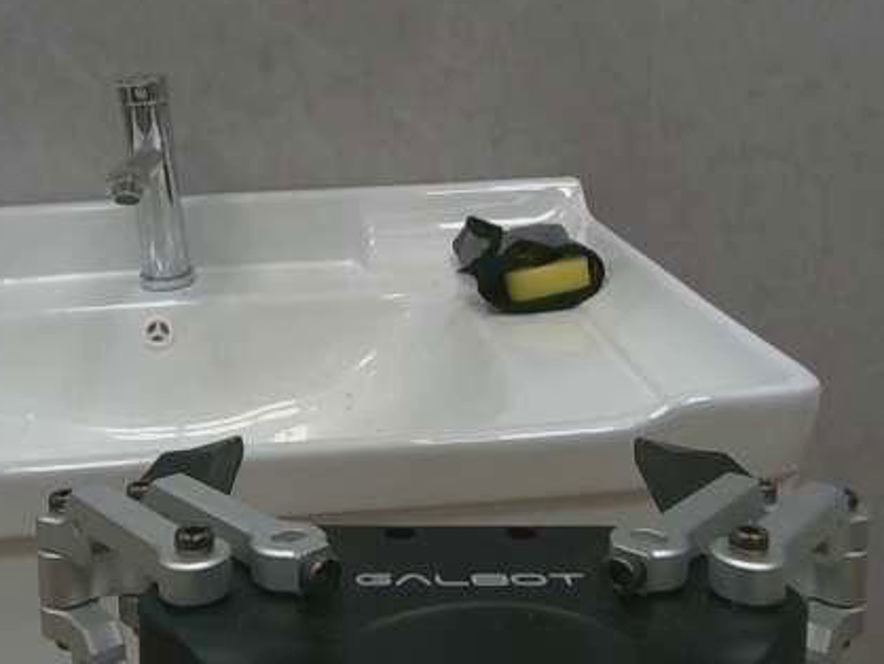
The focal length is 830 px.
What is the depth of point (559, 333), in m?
0.613
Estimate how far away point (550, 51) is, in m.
0.810
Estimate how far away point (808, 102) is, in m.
0.842
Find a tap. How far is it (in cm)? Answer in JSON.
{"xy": [144, 178], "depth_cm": 65.4}
